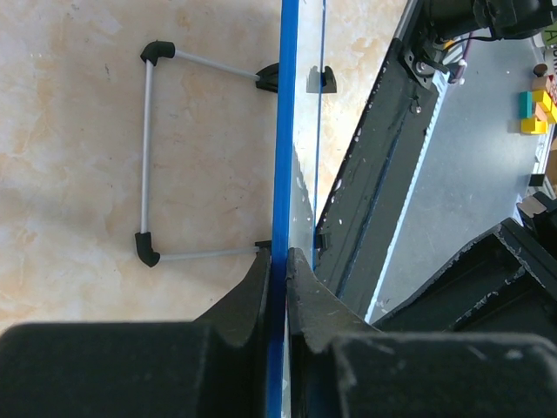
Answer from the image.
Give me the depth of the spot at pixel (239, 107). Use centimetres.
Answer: 31.4 centimetres
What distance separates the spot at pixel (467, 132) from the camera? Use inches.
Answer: 23.1 inches
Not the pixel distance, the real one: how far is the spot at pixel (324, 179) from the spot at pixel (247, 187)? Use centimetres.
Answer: 9.8 centimetres
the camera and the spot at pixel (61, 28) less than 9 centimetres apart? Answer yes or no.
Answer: no
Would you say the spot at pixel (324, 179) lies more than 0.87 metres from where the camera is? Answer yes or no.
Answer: no
